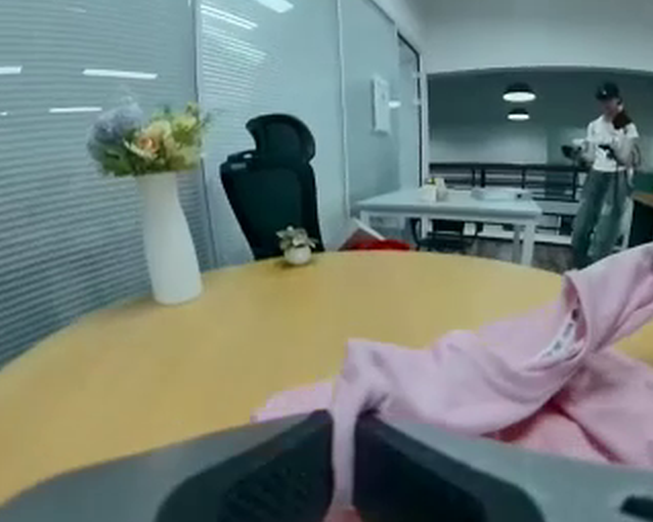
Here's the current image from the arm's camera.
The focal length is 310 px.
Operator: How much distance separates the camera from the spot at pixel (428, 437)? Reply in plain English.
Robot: From the viewpoint of this photo, the spot at pixel (428, 437) is 3.3 in away.
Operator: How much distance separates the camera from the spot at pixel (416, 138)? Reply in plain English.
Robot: From the viewpoint of this photo, the spot at pixel (416, 138) is 130.8 in away.
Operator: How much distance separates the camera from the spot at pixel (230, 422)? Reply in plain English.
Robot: From the viewpoint of this photo, the spot at pixel (230, 422) is 10.0 in away.
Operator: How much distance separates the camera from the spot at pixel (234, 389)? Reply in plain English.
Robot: From the viewpoint of this photo, the spot at pixel (234, 389) is 11.8 in away.
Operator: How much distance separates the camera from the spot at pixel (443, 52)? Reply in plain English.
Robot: From the viewpoint of this photo, the spot at pixel (443, 52) is 120.9 in away.
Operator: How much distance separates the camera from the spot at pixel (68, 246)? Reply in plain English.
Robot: From the viewpoint of this photo, the spot at pixel (68, 246) is 29.5 in away.
